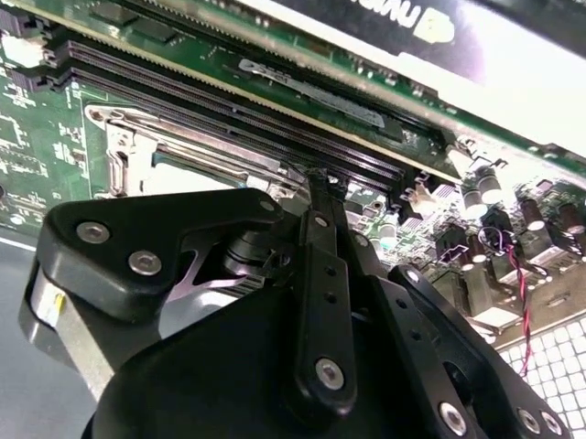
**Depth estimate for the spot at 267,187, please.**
Close to 16.0 cm.

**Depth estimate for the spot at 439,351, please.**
Close to 9.9 cm.

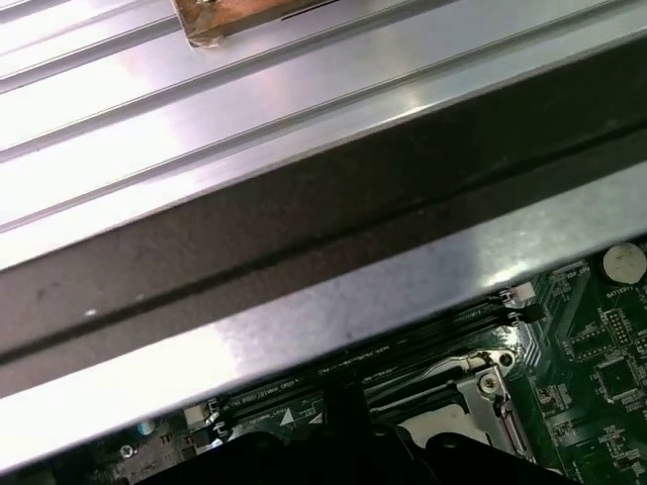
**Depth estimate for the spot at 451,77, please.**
Close to 21.5 cm.

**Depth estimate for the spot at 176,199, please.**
Close to 21.2 cm.

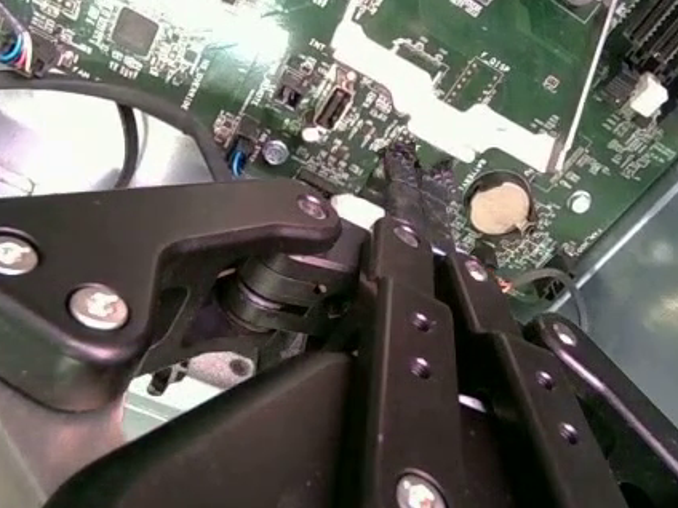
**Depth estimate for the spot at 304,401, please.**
Close to 7.9 cm.

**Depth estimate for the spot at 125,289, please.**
Close to 7.6 cm.

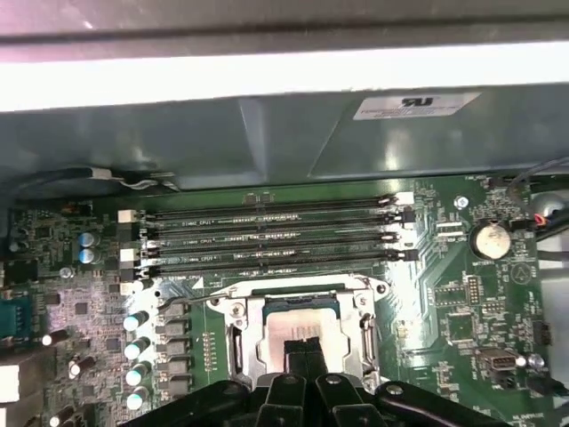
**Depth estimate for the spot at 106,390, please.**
Close to 19.3 cm.

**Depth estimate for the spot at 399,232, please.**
Close to 19.0 cm.

